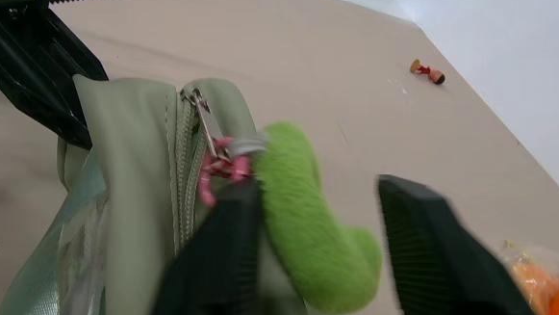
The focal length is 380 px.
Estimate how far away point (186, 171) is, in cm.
10.8
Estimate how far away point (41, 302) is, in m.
0.131
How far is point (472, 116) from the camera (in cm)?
63.3
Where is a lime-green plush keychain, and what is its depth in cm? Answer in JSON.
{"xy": [313, 223], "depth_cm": 9.3}
